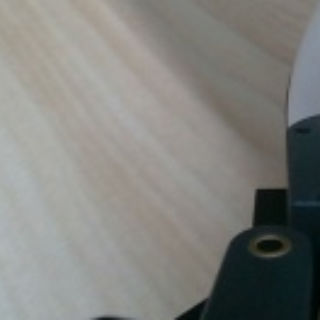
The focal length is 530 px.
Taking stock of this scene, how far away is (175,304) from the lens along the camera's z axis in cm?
16.9

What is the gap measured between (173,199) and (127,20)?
70 mm

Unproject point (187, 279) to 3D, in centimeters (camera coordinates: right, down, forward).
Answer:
(0.9, 3.7, 17.1)

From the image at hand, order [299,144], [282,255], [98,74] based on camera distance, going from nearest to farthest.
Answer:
[282,255], [299,144], [98,74]

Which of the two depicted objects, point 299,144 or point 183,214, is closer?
point 299,144

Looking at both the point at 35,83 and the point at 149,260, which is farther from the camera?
the point at 35,83

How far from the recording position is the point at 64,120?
0.625 feet

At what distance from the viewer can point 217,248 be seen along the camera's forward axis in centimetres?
17.2

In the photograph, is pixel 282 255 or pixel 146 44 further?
pixel 146 44

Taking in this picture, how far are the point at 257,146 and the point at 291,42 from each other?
4.4 centimetres

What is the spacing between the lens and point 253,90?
0.614 ft

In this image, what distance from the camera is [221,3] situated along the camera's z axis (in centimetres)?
19.9

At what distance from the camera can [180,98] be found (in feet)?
0.619

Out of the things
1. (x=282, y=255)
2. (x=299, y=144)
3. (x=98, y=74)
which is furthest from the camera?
(x=98, y=74)

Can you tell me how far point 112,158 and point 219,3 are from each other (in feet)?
0.232

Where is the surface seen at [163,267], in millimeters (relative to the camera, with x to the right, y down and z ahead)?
(2, 33, 173)

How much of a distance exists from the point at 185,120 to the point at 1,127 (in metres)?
0.060

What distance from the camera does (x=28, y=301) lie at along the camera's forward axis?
17.5 centimetres

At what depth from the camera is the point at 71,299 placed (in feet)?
0.568

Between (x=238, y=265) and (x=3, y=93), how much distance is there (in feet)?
0.480

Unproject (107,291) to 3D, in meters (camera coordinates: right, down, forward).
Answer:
(-0.014, 0.040, 0.172)

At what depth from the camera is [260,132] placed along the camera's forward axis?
0.597 feet

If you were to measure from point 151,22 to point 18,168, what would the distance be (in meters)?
0.068
